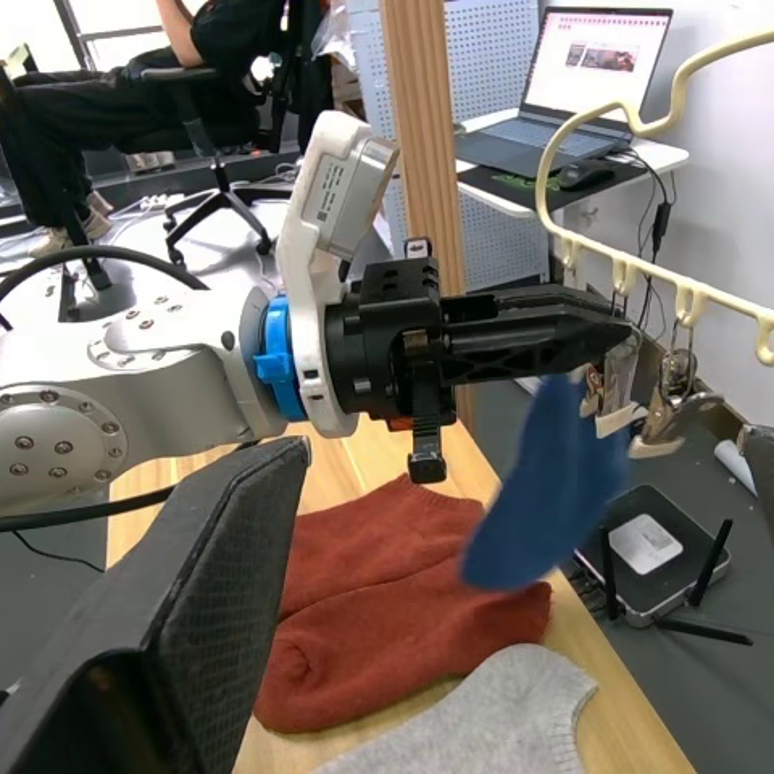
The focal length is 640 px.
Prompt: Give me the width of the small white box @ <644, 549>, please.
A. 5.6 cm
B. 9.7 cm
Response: B. 9.7 cm

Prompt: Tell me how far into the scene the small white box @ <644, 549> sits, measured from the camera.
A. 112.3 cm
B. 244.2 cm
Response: A. 112.3 cm

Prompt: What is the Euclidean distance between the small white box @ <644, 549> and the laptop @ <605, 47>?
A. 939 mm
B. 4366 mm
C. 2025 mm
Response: A. 939 mm

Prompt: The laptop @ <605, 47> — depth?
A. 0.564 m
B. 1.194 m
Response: B. 1.194 m

